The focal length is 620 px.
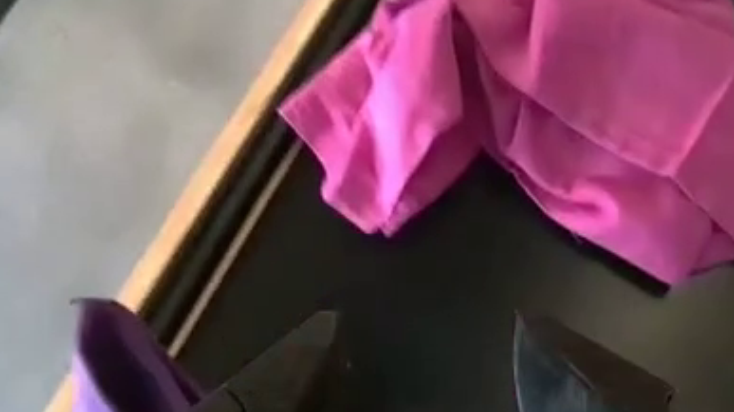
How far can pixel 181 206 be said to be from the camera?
1.190 feet

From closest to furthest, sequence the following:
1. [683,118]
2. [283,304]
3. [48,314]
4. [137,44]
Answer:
[683,118] → [283,304] → [48,314] → [137,44]

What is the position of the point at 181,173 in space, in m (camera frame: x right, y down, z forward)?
(-0.412, -0.070, 1.380)

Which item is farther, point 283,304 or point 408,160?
point 283,304

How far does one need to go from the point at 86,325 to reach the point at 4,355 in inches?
53.31

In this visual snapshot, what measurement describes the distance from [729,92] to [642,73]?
4.3 cm

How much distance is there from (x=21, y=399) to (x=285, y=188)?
3.944 feet

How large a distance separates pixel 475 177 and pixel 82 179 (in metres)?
1.289

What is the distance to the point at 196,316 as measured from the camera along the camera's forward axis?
1.125 feet

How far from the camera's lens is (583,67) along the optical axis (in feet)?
0.973

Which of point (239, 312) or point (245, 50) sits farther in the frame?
point (245, 50)

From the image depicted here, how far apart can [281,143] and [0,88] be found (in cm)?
148.2

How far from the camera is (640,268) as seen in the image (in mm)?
299

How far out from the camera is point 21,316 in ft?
4.370

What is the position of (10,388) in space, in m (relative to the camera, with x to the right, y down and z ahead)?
(-0.750, 0.384, 1.282)

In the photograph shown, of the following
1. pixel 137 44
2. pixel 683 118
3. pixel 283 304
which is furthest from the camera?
pixel 137 44

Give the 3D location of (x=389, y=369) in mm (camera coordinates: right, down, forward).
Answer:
(12, 86, 318)

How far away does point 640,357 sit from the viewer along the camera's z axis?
299mm

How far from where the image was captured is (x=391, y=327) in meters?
0.325

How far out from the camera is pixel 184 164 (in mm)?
1385

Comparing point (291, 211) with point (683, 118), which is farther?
point (291, 211)

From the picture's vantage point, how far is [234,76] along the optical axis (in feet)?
4.719

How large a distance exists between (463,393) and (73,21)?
5.220ft
